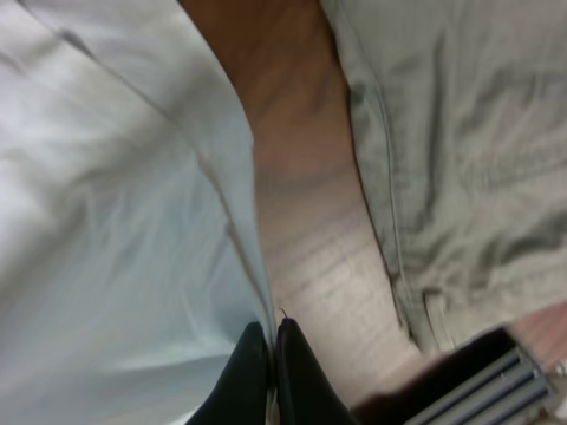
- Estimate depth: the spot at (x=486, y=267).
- Close to 9.5 in.
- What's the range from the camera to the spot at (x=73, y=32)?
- Approximately 7.6 in.
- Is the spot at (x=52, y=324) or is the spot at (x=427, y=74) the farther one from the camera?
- It's the spot at (x=52, y=324).
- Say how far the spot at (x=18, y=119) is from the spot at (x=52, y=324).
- approx 4.7 in
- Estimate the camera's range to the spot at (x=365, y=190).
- Depth: 9.1 in.
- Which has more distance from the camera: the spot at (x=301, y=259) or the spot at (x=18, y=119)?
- I think the spot at (x=301, y=259).
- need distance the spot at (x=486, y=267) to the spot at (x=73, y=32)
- roughly 10.6 in
